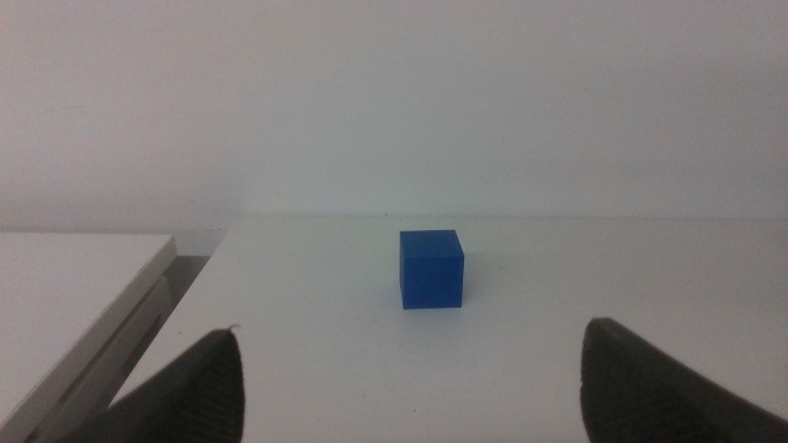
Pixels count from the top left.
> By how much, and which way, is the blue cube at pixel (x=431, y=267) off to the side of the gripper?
Right 2.7 centimeters
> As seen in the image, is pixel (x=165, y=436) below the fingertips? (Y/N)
Y
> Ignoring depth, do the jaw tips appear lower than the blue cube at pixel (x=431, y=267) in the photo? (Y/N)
Y
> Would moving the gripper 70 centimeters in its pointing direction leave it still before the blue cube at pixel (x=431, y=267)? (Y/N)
N
